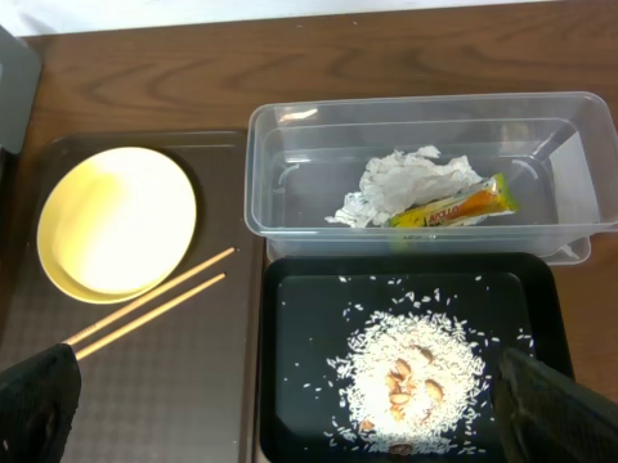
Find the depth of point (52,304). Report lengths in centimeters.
44.0 cm
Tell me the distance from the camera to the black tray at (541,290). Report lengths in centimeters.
40.6 cm
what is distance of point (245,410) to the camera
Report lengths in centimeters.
39.9 cm
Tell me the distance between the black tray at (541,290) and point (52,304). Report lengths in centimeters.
50.3 cm
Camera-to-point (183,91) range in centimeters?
53.0 cm
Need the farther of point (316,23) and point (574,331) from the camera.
point (316,23)
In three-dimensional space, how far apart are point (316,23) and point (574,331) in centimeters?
46.9 cm
